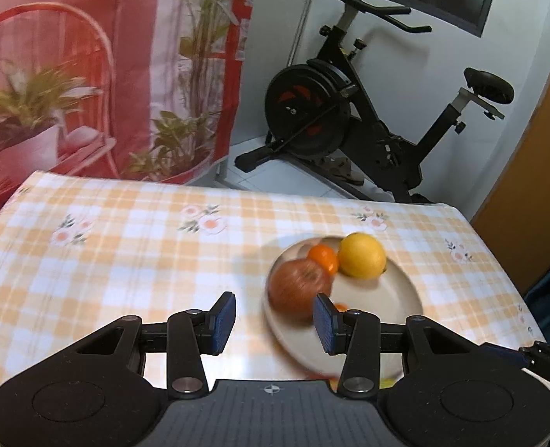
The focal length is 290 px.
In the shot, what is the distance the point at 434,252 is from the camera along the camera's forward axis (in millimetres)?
444

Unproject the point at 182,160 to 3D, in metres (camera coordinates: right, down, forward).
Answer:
(-0.286, -0.197, 0.856)

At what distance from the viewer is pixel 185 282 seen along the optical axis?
0.317 metres

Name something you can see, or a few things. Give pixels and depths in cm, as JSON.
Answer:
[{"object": "plate", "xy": [399, 294], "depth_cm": 34.8}]

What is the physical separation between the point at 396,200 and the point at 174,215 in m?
1.099

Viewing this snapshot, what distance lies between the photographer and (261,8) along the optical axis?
3.613 ft

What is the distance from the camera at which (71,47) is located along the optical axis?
0.361m

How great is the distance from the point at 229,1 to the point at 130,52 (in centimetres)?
35.1

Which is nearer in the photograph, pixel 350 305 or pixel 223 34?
pixel 350 305

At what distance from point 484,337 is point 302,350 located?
289mm

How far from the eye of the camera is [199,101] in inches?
31.06

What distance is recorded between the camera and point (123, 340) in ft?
0.247

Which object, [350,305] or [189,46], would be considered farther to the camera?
[189,46]

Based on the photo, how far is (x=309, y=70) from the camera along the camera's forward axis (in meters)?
1.183

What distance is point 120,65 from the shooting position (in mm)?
493

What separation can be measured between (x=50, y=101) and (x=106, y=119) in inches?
6.41

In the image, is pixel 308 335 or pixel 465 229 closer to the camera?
pixel 308 335

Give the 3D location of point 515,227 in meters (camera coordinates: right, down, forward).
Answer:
(0.721, 0.006, 0.649)
